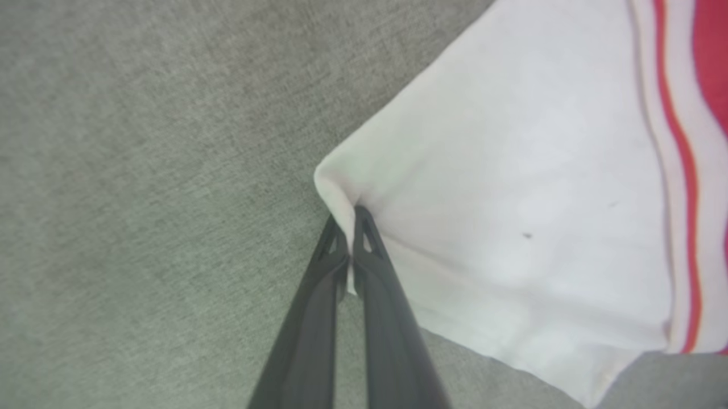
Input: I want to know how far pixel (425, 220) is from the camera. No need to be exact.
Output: Close to 0.10 m.
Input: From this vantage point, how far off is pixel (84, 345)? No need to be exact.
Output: 0.10 m.
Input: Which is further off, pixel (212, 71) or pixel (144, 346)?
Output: Pixel (144, 346), by depth.
